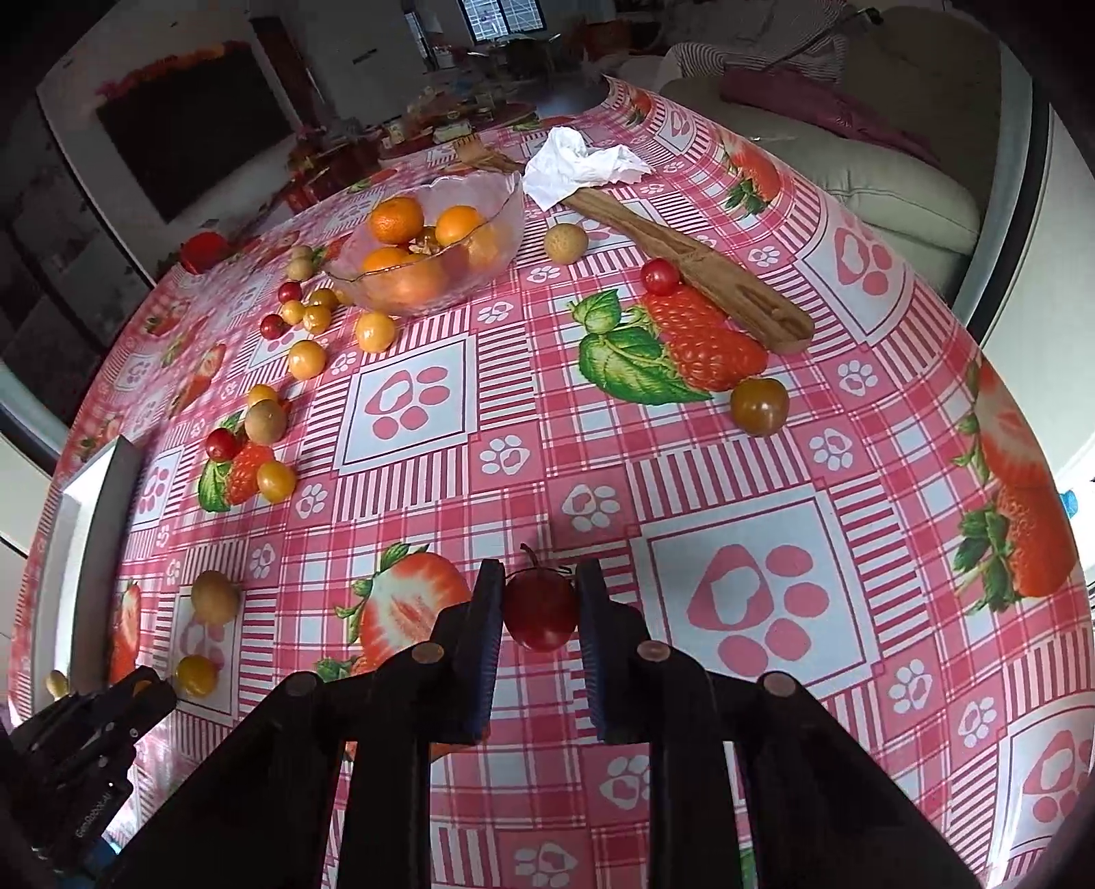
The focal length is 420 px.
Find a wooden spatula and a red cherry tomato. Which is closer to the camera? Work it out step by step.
Wooden spatula: at (692, 267), depth ≈ 18.8 cm
Red cherry tomato: at (540, 612), depth ≈ 10.4 cm
Depths: 10.4 < 18.8
Answer: red cherry tomato
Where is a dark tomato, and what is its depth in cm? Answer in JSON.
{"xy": [758, 406], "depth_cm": 13.2}
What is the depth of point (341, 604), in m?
0.150
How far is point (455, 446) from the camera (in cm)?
17.4
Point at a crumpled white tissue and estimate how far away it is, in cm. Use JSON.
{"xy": [582, 163], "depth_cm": 24.7}
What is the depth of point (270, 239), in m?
0.483
